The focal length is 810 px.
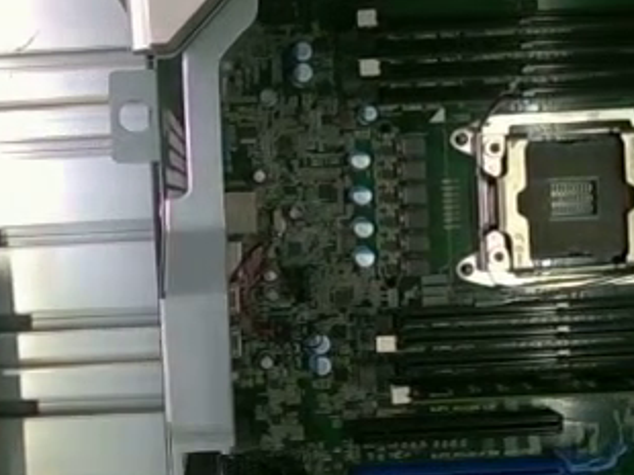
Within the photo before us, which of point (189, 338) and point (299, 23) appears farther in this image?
point (299, 23)

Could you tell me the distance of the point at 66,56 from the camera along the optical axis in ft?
1.172

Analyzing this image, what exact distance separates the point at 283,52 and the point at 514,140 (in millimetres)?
105

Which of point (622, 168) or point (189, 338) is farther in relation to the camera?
point (622, 168)

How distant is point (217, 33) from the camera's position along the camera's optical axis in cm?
21.2

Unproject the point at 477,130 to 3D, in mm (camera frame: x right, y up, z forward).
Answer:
(68, 46, 354)

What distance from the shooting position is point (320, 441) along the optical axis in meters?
0.355

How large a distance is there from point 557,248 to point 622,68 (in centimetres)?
8.2

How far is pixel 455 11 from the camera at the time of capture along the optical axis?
0.347m

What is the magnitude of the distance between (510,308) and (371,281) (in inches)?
2.39

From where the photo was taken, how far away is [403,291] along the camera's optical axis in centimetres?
35.5

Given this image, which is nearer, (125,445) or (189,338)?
(189,338)

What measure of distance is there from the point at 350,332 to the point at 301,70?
11.4cm

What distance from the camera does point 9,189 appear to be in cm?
35.7

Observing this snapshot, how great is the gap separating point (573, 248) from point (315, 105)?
126 mm

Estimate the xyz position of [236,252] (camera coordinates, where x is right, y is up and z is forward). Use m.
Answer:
(-0.033, -0.006, 0.319)

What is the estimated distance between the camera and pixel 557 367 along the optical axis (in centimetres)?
36.0

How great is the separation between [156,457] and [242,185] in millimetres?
133

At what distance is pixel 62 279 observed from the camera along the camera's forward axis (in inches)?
14.22

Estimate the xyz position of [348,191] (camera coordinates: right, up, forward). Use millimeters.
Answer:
(13, 20, 350)

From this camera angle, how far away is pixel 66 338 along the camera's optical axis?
0.362 metres
